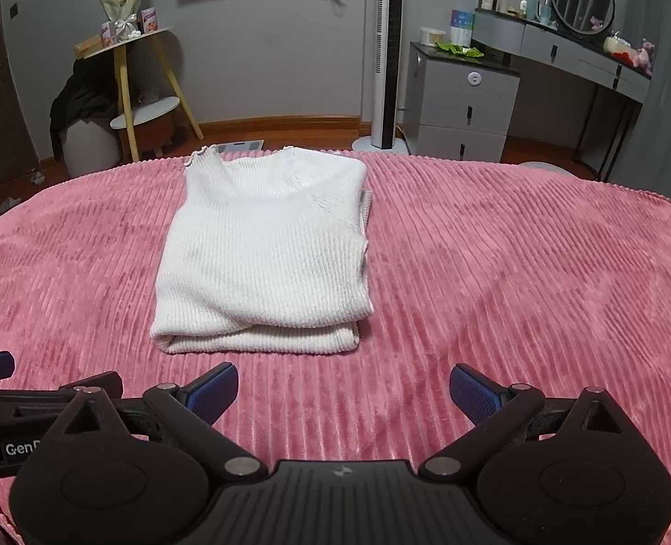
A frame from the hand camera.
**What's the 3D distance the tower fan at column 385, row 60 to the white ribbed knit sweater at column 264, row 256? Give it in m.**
About 1.310 meters

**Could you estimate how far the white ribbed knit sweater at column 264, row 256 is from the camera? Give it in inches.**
About 10.3 inches

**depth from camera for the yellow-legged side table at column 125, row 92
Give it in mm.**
About 1160 millimeters

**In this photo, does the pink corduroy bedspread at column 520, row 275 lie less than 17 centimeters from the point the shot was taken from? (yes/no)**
No

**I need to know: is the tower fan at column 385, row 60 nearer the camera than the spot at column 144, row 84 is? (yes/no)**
Yes

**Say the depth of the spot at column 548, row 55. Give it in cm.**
About 94.4 centimeters

